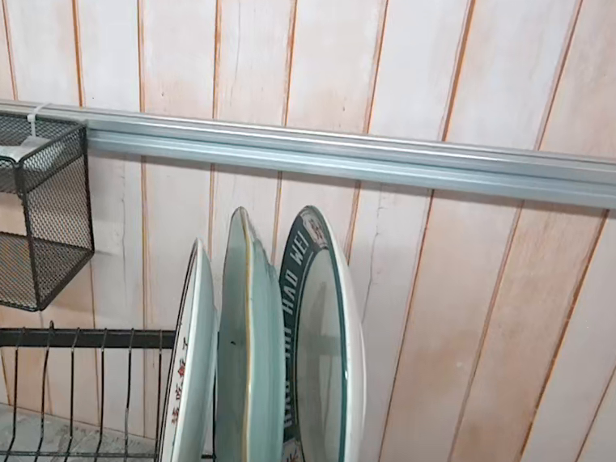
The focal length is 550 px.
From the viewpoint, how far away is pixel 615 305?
22.14 inches

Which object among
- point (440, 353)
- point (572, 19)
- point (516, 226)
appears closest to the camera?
point (572, 19)

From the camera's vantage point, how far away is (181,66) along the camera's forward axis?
50.6cm

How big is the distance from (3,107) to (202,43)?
0.21m

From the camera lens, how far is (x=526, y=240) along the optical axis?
545 millimetres

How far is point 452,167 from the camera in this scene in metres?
0.48

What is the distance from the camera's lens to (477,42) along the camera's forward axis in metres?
0.48

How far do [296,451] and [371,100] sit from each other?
0.961 ft

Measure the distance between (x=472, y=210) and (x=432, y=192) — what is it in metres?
0.04

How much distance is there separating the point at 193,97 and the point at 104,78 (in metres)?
0.09

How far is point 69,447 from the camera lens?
0.60 m

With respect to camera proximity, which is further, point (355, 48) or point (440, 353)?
point (440, 353)

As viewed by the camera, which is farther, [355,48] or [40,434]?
[40,434]

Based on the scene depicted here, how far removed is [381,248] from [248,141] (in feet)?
0.56

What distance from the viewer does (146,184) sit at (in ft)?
1.82

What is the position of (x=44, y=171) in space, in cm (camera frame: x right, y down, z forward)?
(-22.2, -4.7, 42.0)

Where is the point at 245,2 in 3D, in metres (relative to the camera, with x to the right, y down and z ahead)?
(-0.060, -0.189, 0.482)

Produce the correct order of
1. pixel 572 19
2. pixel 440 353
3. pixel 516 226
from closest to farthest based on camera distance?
pixel 572 19, pixel 516 226, pixel 440 353

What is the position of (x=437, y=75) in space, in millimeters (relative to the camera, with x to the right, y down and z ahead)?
(103, -123, 496)

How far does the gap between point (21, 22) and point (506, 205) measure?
0.49 m

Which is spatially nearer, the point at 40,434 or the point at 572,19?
the point at 572,19

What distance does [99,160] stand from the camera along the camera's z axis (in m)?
0.55

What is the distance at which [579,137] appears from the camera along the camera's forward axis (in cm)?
50.8
